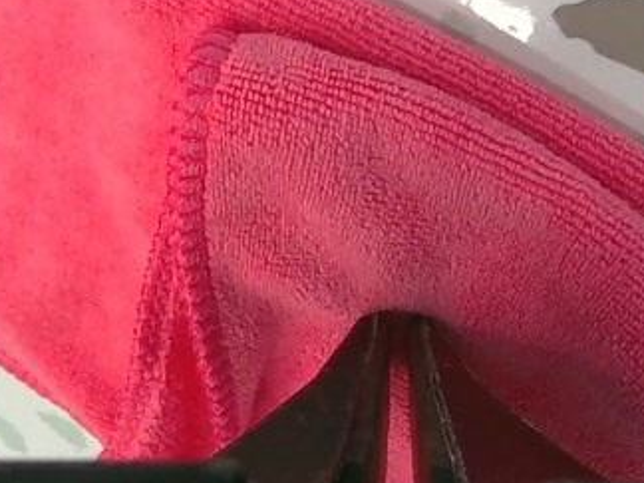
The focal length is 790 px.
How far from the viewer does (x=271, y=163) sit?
0.13 meters

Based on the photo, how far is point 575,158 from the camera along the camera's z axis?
0.12 metres

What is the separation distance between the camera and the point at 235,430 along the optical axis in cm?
16.5

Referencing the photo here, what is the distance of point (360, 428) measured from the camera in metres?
0.10

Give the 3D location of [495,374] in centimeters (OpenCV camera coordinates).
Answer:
(3.0, 2.3, 13.3)

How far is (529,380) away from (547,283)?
20mm

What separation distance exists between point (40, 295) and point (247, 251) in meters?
0.07

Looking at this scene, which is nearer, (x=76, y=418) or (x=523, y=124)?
(x=523, y=124)

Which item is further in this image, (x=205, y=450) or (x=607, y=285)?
(x=205, y=450)

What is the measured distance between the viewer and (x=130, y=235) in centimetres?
17.2

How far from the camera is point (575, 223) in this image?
0.12m

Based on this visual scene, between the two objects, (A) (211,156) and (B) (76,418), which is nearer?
(A) (211,156)

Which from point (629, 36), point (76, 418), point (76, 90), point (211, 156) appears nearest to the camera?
point (629, 36)

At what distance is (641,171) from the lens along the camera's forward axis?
4.56 inches

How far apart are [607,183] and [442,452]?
5.6cm

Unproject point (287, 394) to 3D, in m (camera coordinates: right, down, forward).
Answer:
(-0.007, 0.031, 0.161)

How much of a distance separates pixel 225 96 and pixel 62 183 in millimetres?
64

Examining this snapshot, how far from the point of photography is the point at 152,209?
0.16 meters

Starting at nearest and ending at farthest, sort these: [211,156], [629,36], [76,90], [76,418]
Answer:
[629,36] → [211,156] → [76,90] → [76,418]

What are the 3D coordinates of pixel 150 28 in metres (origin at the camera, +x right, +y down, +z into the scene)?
(-0.030, -0.038, 0.143)

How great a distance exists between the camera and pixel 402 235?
0.13 metres

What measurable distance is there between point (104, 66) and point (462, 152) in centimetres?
7.5
